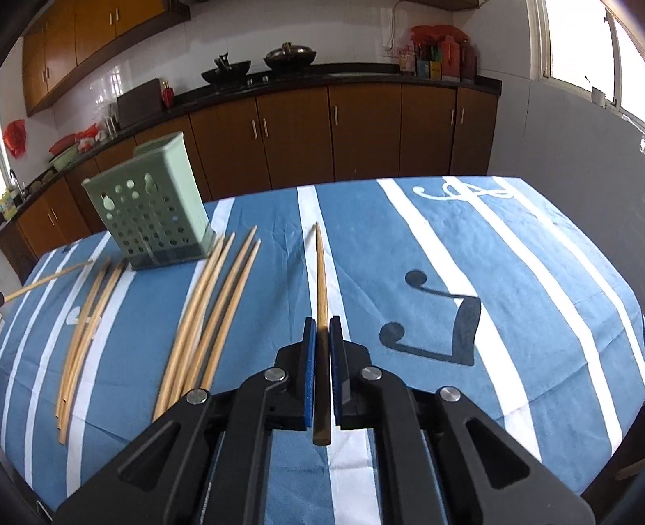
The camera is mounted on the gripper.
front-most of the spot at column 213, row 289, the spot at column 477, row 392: the spot at column 477, row 392
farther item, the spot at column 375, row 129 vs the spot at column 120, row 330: the spot at column 375, row 129
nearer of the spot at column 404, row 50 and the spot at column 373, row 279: the spot at column 373, row 279
